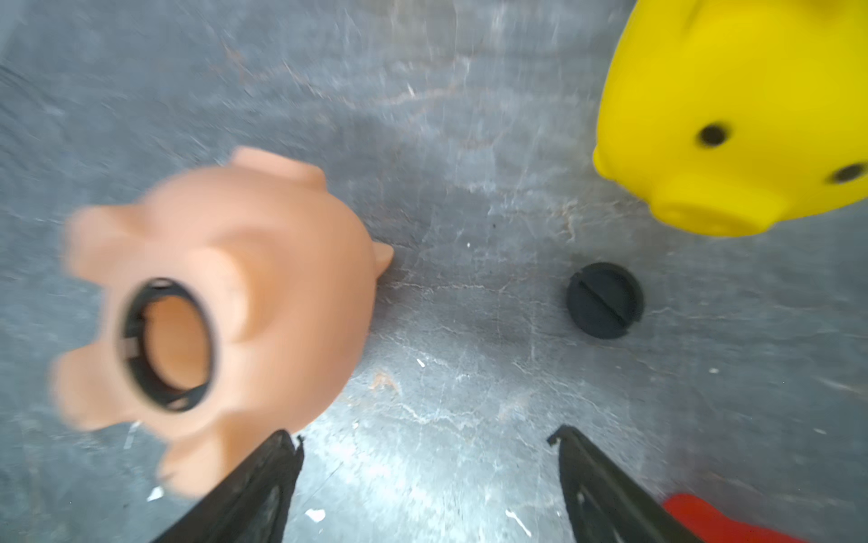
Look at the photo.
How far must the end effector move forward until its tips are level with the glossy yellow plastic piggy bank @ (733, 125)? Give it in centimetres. 3.9
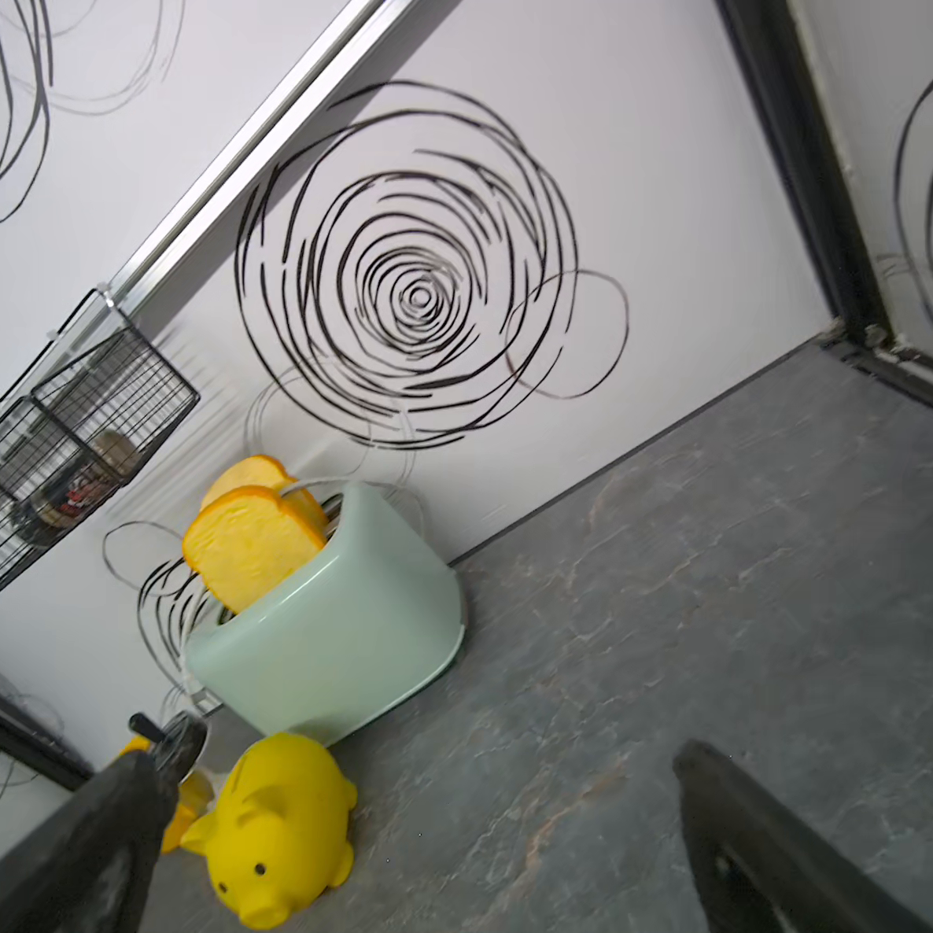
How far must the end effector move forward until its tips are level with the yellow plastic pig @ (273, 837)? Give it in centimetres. 15.9
